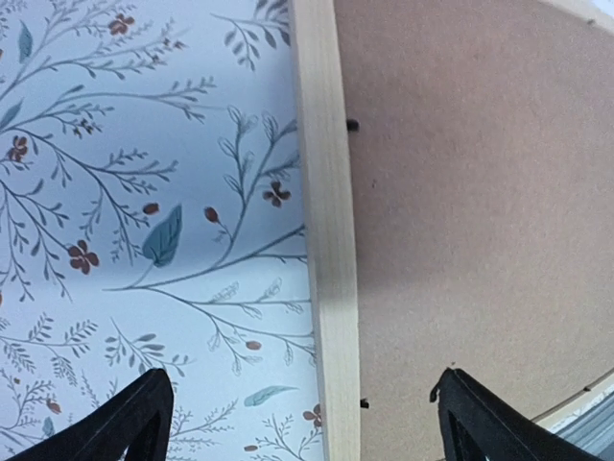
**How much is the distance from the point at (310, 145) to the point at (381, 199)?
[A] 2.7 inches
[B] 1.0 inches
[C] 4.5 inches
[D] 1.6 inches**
D

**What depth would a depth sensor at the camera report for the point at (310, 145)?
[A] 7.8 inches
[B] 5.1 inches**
B

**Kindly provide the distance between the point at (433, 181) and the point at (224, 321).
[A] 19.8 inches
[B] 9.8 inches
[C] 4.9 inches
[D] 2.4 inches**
C

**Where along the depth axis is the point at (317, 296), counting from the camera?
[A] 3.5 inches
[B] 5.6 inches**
B

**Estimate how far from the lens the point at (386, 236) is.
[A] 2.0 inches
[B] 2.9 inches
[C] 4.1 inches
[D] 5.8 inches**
D

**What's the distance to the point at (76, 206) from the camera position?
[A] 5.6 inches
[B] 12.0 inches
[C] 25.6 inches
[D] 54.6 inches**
A

